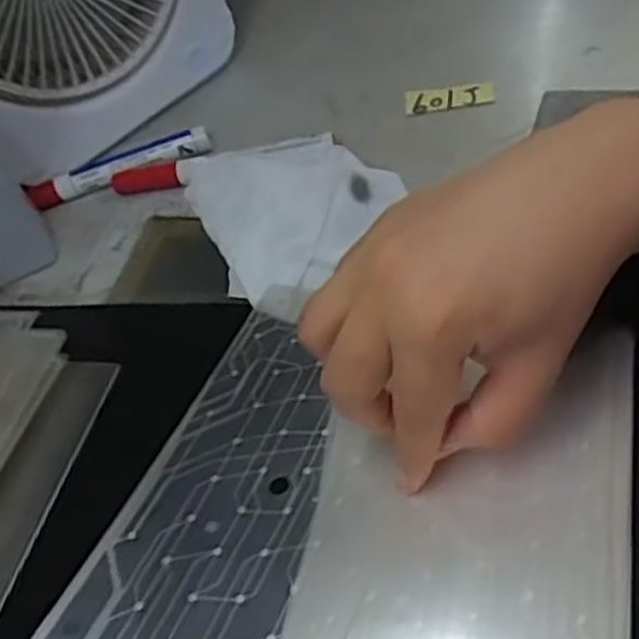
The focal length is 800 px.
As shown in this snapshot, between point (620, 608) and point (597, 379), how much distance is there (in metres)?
0.094

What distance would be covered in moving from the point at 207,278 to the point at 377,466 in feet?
0.573

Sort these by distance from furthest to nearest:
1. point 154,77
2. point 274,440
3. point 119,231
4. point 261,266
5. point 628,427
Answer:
point 154,77
point 119,231
point 261,266
point 274,440
point 628,427

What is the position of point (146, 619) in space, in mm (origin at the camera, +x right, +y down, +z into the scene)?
(-63, 112, 310)

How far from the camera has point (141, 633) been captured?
1.005 feet

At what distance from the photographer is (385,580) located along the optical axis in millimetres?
289

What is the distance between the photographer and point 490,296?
256mm

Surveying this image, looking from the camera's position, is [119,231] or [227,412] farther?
[119,231]

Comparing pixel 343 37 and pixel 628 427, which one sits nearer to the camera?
pixel 628 427

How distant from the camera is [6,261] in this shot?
485mm

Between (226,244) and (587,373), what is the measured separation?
0.672 feet

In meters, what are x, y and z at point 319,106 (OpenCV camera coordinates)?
(0.001, -0.145, 0.548)

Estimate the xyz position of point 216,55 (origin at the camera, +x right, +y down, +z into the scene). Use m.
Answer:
(-0.071, -0.187, 0.577)

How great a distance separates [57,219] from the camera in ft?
1.734

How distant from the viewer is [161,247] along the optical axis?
0.483 metres

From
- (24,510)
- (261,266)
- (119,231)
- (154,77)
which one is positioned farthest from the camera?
(154,77)

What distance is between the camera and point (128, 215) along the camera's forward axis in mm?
510

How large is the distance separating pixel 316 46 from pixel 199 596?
15.85 inches

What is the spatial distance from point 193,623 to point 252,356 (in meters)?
0.124

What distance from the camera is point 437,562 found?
288 millimetres

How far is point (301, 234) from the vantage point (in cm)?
43.2

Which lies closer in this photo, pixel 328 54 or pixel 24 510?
pixel 24 510

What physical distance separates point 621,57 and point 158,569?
413 mm
